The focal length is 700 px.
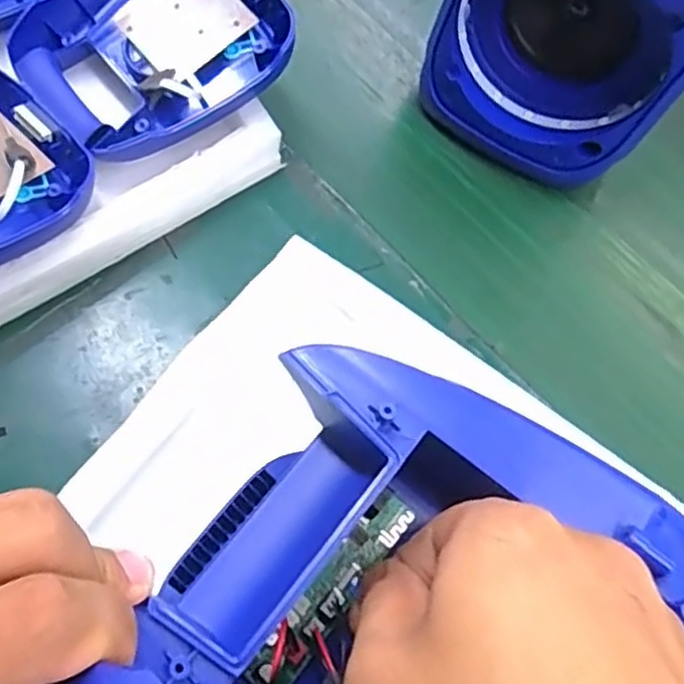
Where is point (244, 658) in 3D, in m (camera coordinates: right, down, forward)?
(-0.028, 0.087, 0.198)

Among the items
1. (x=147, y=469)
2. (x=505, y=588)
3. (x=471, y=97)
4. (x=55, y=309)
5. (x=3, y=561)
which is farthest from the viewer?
(x=471, y=97)

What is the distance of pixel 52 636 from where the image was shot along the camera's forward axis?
14.3 cm

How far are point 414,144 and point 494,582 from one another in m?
0.46

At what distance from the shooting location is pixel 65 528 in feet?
0.53

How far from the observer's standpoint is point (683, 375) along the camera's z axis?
54.9 cm

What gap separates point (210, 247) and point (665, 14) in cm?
31.9

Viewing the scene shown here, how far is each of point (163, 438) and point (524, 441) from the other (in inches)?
9.54

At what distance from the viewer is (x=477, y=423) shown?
0.788ft

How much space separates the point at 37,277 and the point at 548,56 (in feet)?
1.30

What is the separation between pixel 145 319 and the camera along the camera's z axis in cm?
46.9

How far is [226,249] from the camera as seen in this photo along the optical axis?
49.9 cm

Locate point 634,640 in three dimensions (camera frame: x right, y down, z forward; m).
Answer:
(0.064, 0.065, 0.167)

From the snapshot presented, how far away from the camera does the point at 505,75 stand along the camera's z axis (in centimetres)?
53.2

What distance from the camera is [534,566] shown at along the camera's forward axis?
0.18 metres

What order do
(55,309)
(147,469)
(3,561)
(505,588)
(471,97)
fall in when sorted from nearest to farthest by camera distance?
(3,561)
(505,588)
(147,469)
(55,309)
(471,97)

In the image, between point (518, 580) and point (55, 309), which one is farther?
point (55, 309)

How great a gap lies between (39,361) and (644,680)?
0.40 meters

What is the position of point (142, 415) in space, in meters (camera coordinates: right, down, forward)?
(-0.119, 0.043, 0.405)

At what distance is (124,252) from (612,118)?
359mm

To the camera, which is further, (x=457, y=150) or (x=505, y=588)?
(x=457, y=150)

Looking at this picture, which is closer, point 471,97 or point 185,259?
point 185,259

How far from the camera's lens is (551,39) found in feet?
1.69
